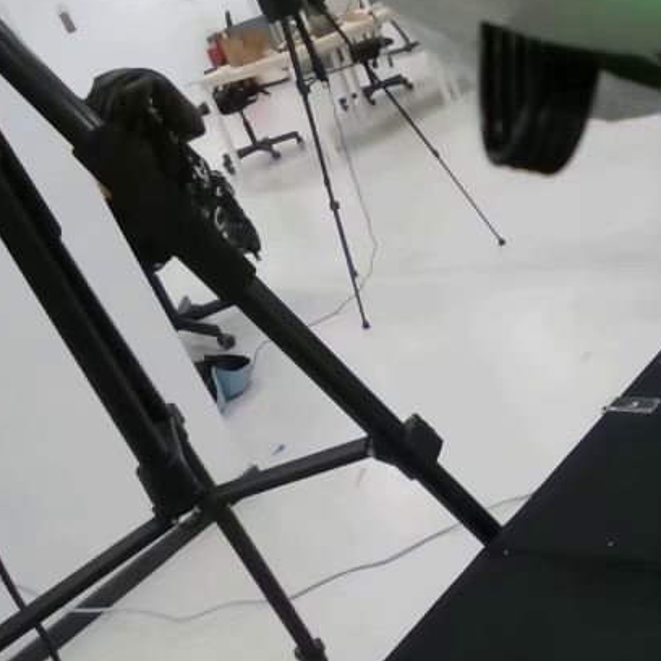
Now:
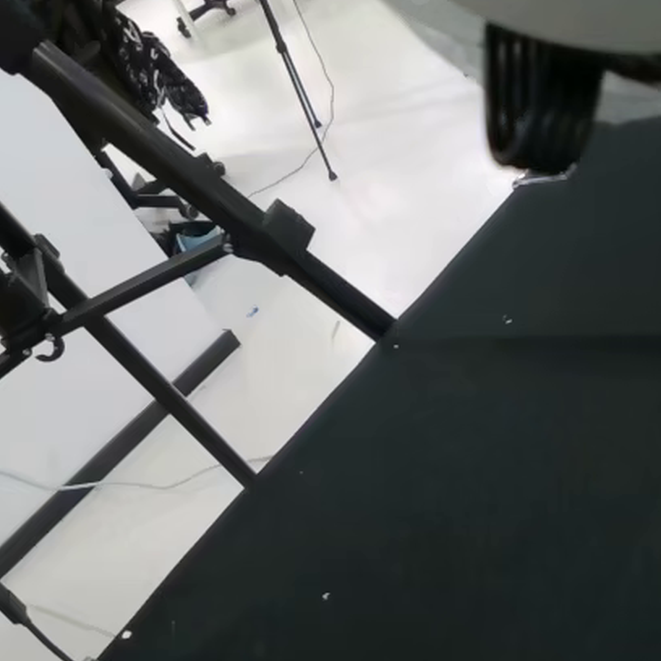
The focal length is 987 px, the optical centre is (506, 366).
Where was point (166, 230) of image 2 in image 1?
[202, 359]
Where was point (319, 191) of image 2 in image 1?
[352, 339]
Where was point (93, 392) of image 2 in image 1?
[120, 517]
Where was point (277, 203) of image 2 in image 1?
[414, 417]
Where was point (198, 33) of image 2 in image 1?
[242, 170]
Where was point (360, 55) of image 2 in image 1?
[400, 212]
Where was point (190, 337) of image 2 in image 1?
[219, 471]
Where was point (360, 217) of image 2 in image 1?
[391, 368]
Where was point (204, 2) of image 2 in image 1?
[252, 143]
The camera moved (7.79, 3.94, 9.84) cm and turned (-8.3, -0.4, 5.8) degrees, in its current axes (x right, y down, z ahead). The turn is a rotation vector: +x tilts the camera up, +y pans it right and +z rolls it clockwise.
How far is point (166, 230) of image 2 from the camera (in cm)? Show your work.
In image 1: (202, 359)
Lens distortion: small
With the camera's turn undone = (202, 359) rotated by (8.3, 0.4, -5.8) degrees = (200, 246)
Disparity in x = 200 - 166 = 34 px
Pixels from centre = 200 - 506 = -306 px
Depth = (focal length * move right - pixels from centre * move ahead) / disparity = (987 * 7.79 - (-306) * 9.84) / 34 = (7688.73 - (-3011.04)) / 34 = 10699.77 / 34 = 314.7 cm
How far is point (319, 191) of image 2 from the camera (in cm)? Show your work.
In image 1: (352, 339)
Lens distortion: small
With the camera's turn undone = (352, 339) rotated by (8.3, 0.4, -5.8) degrees = (348, 210)
Disparity in x = 348 - 319 = 29 px
Pixels from centre = 348 - 506 = -158 px
Depth = (focal length * move right - pixels from centre * move ahead) / disparity = (987 * 7.79 - (-158) * 9.84) / 29 = (7688.73 - (-1554.72)) / 29 = 9243.45 / 29 = 318.7 cm
